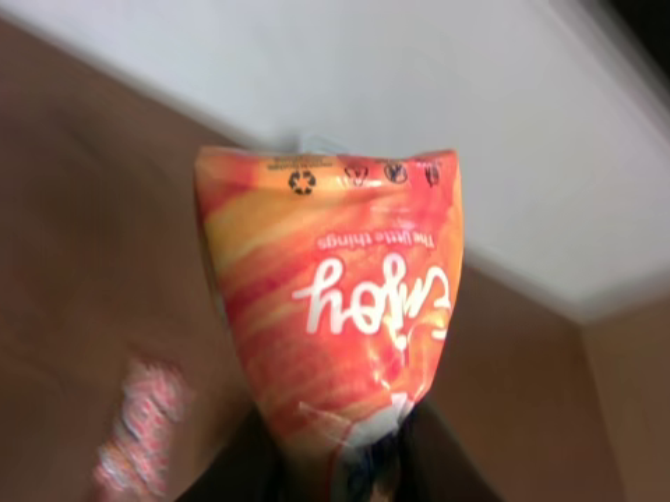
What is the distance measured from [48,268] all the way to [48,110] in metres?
0.17

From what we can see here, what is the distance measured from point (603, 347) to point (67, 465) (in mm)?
998

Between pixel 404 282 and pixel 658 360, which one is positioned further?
pixel 658 360

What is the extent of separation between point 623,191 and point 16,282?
2.622 ft

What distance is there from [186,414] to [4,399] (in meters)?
0.14

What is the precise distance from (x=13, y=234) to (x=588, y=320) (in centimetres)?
106.0

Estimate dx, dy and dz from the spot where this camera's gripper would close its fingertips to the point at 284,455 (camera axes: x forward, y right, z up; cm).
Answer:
(-2.2, -0.6, 0.1)

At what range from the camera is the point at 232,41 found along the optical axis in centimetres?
48.8

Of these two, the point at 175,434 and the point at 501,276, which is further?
the point at 501,276

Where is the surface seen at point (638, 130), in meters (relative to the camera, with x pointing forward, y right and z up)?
(0.601, 0.402, 0.160)

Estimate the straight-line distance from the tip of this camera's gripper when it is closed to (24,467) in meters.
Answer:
0.35

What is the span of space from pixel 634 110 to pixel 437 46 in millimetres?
280

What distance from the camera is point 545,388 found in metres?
0.84

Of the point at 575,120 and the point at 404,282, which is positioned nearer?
the point at 404,282

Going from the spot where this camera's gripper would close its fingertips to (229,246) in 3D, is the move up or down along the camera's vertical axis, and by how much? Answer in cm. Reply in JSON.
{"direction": "up", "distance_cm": 3.5}

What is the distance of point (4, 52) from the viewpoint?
43.6cm

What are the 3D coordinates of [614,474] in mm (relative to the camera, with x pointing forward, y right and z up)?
(872, 540, -432)

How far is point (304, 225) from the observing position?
75 millimetres

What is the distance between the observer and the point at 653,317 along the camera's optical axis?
90.9 centimetres

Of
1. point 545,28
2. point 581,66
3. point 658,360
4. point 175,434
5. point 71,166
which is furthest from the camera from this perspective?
point 658,360

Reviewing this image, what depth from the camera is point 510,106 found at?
56.5 cm

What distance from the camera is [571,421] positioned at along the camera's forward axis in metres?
0.85

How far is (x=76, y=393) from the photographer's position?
36.5 cm

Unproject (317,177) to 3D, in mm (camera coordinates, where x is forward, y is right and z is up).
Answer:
(77, -3, 12)

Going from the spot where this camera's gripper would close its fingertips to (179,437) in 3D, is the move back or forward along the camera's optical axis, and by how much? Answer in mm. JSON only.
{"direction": "forward", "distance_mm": 307}

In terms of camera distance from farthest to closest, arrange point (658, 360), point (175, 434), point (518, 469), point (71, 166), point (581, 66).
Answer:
1. point (658, 360)
2. point (518, 469)
3. point (581, 66)
4. point (71, 166)
5. point (175, 434)

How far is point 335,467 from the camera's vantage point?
70 millimetres
